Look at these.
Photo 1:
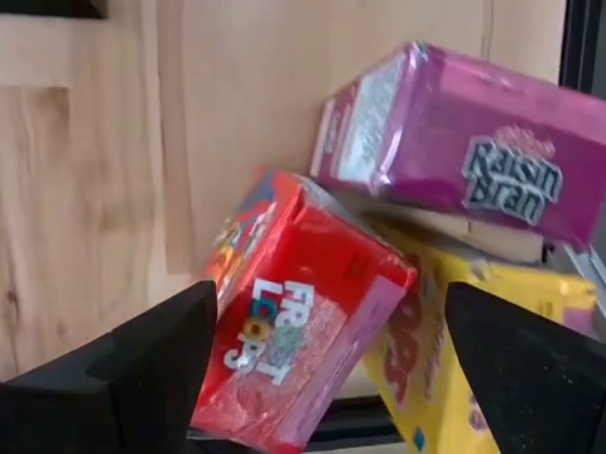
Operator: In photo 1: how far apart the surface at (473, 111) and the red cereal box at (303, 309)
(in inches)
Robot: ~2.9 inches
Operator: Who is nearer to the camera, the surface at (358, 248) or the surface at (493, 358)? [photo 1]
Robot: the surface at (493, 358)
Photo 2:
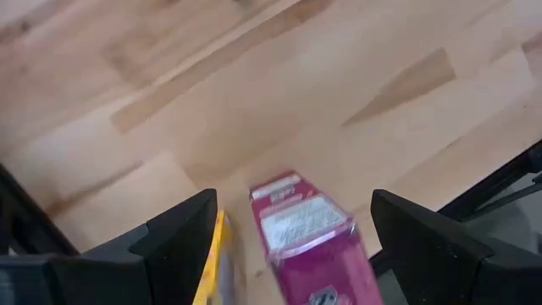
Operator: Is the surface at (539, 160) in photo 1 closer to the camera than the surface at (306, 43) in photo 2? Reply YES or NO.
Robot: YES
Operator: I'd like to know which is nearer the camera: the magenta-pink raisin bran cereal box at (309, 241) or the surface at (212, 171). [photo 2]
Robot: the magenta-pink raisin bran cereal box at (309, 241)
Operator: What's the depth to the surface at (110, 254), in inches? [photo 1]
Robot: ~8.7 inches
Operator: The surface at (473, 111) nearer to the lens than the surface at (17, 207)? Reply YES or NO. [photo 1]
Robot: YES
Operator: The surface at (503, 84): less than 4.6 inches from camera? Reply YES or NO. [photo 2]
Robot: NO
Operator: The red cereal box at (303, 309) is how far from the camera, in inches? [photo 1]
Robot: ~4.5 inches
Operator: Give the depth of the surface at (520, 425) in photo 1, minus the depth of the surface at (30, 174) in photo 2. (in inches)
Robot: -5.0 inches
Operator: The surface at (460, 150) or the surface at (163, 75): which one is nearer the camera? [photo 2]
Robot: the surface at (163, 75)
